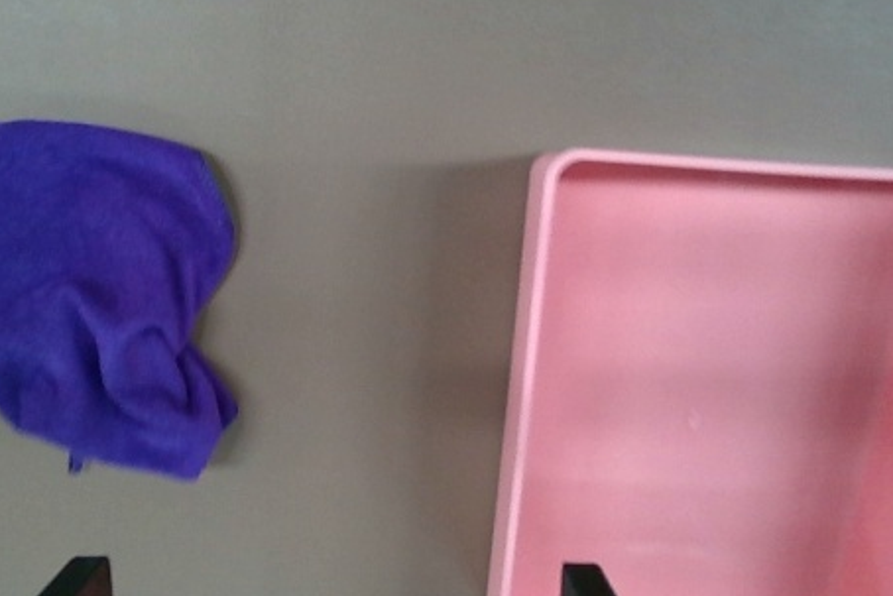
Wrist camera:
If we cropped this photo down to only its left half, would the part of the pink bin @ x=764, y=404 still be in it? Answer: no
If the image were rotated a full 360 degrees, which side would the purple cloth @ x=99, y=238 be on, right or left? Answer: left
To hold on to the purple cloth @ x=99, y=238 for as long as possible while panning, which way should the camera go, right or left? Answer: left
